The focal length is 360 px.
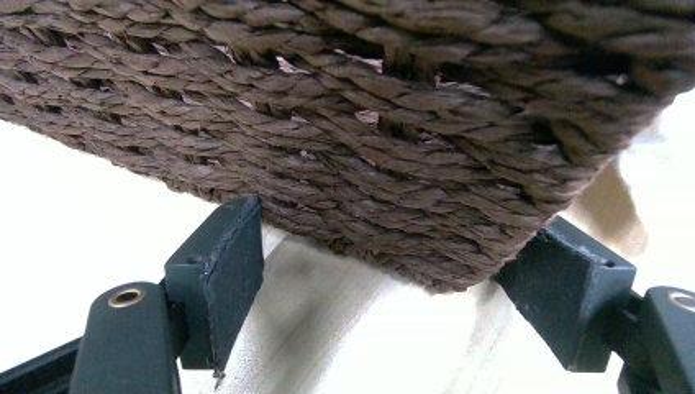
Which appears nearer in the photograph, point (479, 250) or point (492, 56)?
point (492, 56)

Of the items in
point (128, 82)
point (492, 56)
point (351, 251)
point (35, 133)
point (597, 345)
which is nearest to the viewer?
point (492, 56)

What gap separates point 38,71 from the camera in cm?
9.5

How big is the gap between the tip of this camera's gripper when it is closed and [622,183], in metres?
0.087

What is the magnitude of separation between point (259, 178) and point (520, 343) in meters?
0.082

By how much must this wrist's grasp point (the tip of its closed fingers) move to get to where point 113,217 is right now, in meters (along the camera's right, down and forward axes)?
(-0.088, 0.000, 0.005)

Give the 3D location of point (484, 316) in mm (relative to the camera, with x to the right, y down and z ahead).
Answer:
(39, 34, 100)

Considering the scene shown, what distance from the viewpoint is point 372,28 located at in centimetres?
4.7

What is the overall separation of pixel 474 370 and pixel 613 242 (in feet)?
0.198

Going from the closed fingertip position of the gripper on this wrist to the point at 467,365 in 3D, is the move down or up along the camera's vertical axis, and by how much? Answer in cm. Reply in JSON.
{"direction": "down", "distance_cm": 3.8}

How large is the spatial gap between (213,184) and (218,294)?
0.128 ft

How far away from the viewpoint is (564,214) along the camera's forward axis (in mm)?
106

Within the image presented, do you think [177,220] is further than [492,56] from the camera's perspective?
Yes

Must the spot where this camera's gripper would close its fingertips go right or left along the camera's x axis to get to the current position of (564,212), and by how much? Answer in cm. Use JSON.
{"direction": "right", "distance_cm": 5.5}

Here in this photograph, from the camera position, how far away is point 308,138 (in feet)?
0.251

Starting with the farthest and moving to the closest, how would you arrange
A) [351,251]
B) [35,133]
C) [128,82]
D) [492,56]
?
[35,133]
[351,251]
[128,82]
[492,56]

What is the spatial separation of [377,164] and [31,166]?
132 mm

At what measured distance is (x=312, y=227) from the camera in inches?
4.06

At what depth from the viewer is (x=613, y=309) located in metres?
0.059

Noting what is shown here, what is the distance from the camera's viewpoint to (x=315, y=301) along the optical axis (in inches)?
4.06

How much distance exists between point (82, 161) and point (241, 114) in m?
0.088

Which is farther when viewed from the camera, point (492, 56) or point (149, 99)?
point (149, 99)

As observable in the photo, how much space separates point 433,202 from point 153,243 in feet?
0.279

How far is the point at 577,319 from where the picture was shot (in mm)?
62

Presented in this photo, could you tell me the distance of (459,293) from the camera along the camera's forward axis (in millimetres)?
103

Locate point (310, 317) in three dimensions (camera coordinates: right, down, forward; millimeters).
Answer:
(-10, 35, 101)

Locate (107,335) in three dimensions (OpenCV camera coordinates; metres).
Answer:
(-0.034, 0.020, 0.051)
